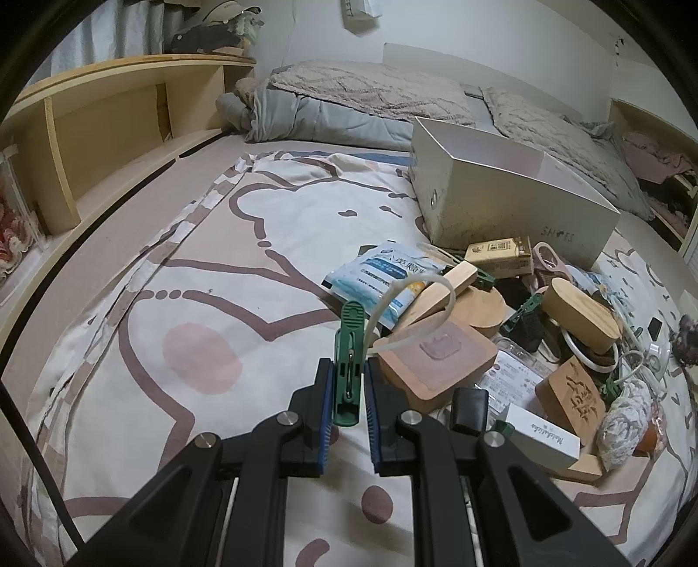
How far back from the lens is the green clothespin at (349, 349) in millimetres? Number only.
111
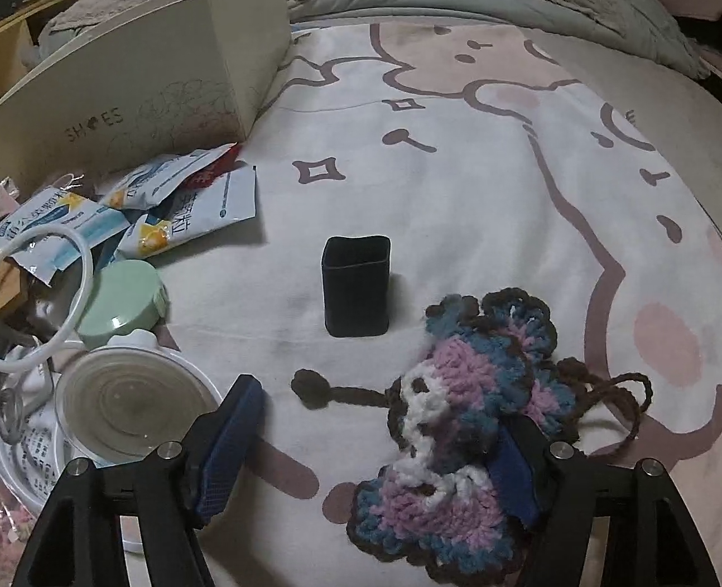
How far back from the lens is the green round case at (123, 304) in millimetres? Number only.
121
